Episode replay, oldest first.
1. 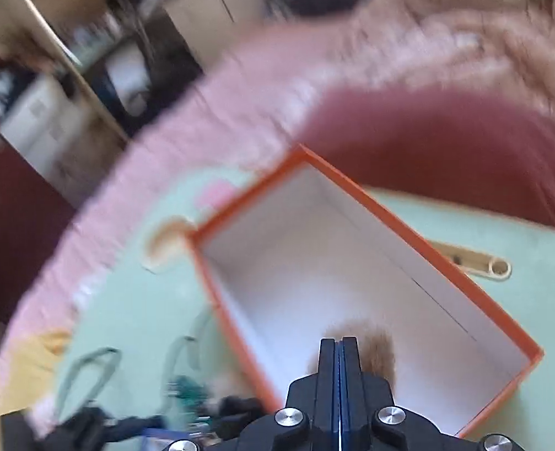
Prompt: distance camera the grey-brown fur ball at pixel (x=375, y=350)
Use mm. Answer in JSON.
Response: {"answer_mm": 225}

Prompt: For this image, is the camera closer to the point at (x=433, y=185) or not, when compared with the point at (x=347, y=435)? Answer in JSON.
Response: {"answer": false}

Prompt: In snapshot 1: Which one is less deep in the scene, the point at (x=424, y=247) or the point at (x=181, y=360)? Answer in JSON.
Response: {"answer": "point at (x=424, y=247)"}

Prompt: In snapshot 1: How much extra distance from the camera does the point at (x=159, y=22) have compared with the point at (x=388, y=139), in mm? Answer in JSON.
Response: {"answer_mm": 1232}

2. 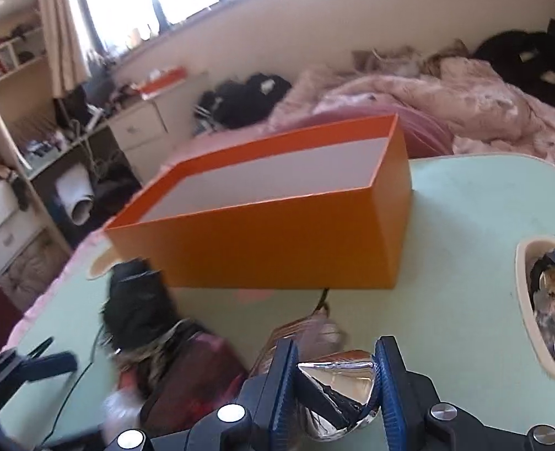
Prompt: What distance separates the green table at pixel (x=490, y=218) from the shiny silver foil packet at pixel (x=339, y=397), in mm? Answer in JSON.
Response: {"answer_mm": 181}

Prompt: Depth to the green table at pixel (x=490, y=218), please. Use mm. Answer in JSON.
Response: {"answer_mm": 202}

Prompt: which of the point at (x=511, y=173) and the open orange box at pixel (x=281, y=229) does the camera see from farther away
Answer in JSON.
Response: {"answer": "point at (x=511, y=173)"}

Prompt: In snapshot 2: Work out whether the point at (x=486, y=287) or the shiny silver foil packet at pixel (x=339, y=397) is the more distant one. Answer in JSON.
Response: {"answer": "point at (x=486, y=287)"}

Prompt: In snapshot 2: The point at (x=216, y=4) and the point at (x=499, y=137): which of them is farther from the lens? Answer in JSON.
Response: {"answer": "point at (x=216, y=4)"}

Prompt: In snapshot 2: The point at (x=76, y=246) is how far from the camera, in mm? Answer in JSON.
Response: {"answer_mm": 1680}

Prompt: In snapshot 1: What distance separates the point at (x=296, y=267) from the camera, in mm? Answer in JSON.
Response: {"answer_mm": 297}

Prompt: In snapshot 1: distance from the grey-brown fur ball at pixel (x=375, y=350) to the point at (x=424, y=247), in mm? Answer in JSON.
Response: {"answer_mm": 84}

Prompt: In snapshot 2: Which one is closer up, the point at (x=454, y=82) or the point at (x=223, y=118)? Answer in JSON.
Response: {"answer": "point at (x=454, y=82)"}

